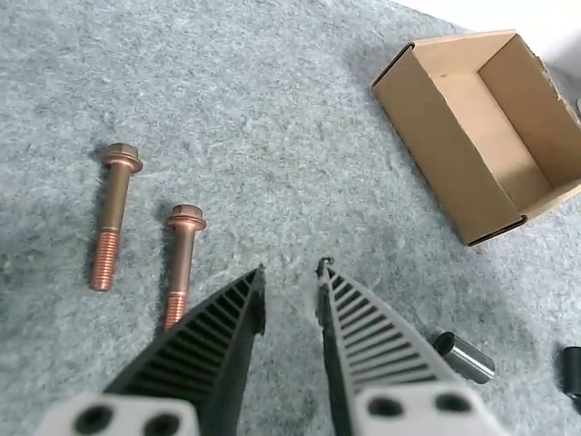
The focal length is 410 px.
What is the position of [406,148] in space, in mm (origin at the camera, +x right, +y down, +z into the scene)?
(92, -55, 329)

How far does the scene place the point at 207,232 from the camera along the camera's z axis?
230mm

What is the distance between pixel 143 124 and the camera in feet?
0.788

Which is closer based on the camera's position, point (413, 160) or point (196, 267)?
point (196, 267)

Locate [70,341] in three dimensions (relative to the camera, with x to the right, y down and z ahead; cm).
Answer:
(-9.9, 5.5, 18.3)

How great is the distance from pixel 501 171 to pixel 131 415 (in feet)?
1.227

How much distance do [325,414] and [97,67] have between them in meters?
0.235

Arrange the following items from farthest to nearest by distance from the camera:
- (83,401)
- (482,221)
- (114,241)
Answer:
1. (482,221)
2. (114,241)
3. (83,401)

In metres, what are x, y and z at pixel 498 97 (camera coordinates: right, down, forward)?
(0.206, -0.118, 0.409)

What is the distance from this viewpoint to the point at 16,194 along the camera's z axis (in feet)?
0.647

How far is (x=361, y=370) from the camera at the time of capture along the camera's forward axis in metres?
0.085

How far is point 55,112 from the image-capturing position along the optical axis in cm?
22.1

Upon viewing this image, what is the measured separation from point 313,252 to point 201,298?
75 millimetres

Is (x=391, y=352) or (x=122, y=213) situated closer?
(x=391, y=352)

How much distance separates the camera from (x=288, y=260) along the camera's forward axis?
24.5 centimetres

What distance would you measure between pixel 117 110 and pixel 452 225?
0.809 ft

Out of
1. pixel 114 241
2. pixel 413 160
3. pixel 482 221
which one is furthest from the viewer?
pixel 413 160

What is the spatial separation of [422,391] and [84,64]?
24.9cm

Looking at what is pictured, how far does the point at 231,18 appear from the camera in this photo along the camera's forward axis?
304mm

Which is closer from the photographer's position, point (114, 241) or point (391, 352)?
point (391, 352)

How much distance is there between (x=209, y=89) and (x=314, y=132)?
0.078 m

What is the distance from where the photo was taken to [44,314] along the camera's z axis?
183 millimetres

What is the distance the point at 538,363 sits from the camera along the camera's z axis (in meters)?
0.297
